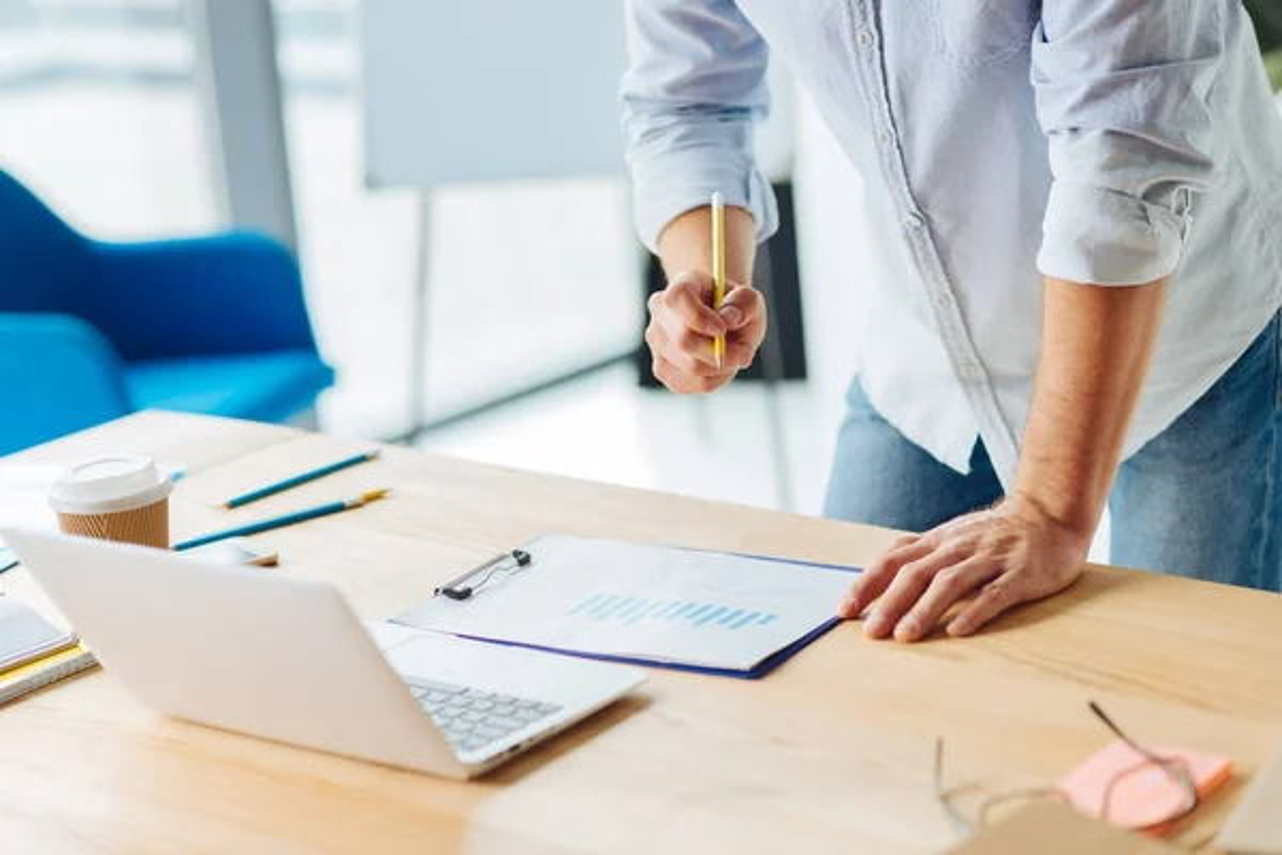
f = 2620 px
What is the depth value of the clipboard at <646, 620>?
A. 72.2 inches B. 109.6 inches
A
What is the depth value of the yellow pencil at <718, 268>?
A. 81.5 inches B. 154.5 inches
A
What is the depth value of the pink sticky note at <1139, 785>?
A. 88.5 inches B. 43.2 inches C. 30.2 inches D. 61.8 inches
D
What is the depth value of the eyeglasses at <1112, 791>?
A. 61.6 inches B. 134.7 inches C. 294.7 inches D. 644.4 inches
A
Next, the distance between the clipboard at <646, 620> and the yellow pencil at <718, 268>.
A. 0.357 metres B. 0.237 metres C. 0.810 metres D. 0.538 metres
A
